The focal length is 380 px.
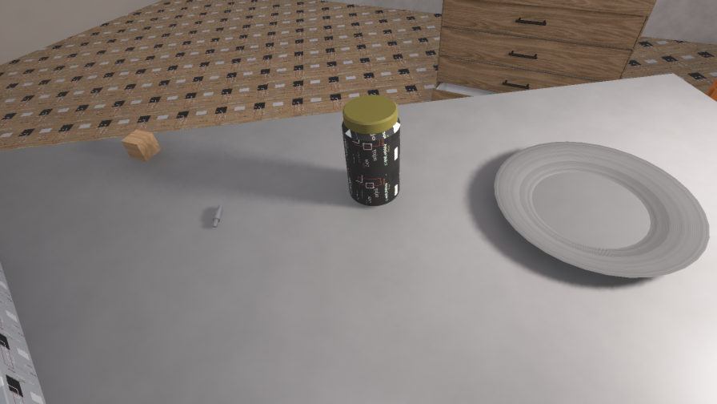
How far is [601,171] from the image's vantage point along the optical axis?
19.04 inches

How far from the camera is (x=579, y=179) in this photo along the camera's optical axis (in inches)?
18.92

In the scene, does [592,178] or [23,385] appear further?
[592,178]

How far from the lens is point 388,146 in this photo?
41.2 centimetres

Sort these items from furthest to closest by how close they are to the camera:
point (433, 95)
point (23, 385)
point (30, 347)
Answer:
point (433, 95) → point (30, 347) → point (23, 385)

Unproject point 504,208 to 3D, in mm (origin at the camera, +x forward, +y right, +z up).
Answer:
(436, 168, -7)

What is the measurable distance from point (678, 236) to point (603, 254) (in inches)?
3.29

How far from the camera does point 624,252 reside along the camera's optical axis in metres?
0.393

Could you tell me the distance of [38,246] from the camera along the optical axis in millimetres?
468

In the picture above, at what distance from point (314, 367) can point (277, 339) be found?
0.152 feet

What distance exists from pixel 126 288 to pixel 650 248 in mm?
559

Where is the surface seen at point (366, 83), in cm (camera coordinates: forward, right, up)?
(221.2, 4.4, 68.9)

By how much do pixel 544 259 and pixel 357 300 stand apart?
20.4 centimetres

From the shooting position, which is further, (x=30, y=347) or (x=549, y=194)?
(x=549, y=194)

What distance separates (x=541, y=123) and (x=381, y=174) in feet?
1.001

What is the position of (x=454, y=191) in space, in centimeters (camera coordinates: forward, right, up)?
(48.6, 12.3, 1.3)

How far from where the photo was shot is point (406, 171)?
521 mm

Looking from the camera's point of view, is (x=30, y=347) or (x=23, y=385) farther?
(x=30, y=347)

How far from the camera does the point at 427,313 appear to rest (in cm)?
36.8

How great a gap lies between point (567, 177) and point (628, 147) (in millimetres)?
122

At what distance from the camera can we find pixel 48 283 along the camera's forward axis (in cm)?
42.7

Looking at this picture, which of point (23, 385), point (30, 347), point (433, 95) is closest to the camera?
point (23, 385)

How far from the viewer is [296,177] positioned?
52.8 cm
